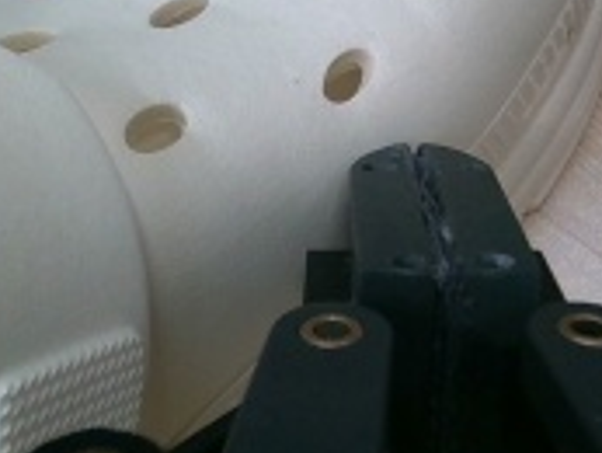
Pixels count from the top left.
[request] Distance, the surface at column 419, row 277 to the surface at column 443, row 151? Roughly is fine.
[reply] 3 cm.
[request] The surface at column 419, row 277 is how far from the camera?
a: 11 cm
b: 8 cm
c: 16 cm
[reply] b: 8 cm
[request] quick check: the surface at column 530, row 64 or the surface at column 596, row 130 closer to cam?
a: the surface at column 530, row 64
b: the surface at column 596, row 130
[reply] a: the surface at column 530, row 64
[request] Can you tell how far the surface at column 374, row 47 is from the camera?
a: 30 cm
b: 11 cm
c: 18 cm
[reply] b: 11 cm
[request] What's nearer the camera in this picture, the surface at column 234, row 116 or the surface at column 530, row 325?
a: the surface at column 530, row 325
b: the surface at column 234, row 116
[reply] a: the surface at column 530, row 325
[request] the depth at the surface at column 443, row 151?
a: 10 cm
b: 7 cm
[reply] a: 10 cm
